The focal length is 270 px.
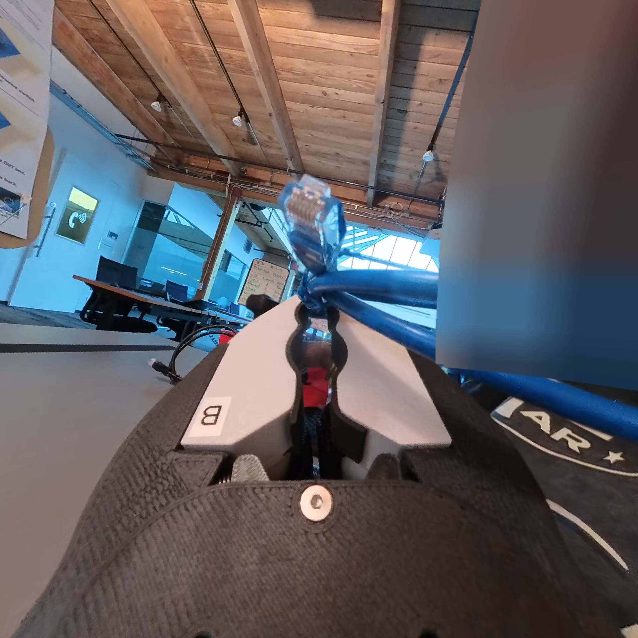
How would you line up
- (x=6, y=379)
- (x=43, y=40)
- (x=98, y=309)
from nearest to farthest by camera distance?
1. (x=6, y=379)
2. (x=43, y=40)
3. (x=98, y=309)

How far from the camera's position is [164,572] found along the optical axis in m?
0.041

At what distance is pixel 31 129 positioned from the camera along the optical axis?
16.56 inches

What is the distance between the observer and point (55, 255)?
4116 mm

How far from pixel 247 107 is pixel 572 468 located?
14.947ft

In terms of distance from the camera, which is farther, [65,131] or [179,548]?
[65,131]

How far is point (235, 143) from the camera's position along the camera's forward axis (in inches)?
171.43

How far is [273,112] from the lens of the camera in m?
3.106

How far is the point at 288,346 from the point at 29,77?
0.672m

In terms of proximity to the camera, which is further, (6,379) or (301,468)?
(6,379)

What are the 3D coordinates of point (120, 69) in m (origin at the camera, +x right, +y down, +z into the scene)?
(-2.625, -3.297, 3.539)

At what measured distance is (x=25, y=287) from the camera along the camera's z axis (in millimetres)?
3878

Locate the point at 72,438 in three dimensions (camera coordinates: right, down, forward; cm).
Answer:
(-22.3, 10.8, 24.2)

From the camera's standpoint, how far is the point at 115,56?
3.340 m

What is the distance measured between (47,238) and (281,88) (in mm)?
3971

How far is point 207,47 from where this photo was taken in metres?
2.871

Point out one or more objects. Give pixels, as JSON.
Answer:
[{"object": "blue ethernet cord", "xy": [372, 293]}, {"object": "clear plug", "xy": [310, 221]}]

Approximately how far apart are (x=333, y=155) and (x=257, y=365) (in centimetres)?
456.4
